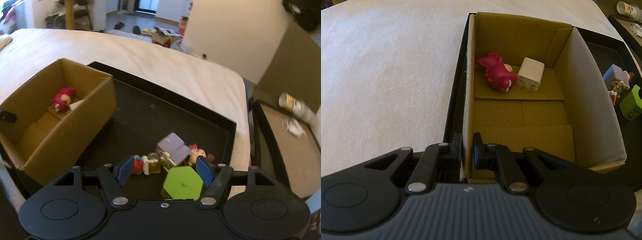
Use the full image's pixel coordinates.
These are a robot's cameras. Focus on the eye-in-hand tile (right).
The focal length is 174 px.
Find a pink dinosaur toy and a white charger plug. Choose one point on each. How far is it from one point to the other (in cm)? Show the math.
Pink dinosaur toy: pixel (498, 74), depth ≈ 21.5 cm
White charger plug: pixel (530, 74), depth ≈ 22.7 cm
Gap across the image ≈ 4.9 cm
Depth gap = 22.7 − 21.5 = 1.2 cm
Straight-line distance = √(gap across the image² + depth gap²) = √(4.9² + 1.2²) = 5.0 cm
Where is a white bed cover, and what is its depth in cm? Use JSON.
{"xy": [377, 56], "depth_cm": 29.6}
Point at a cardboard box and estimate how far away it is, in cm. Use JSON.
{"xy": [516, 38], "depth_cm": 22.0}
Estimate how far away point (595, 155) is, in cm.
14.5
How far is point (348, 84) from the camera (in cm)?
26.3
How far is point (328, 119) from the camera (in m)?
0.226
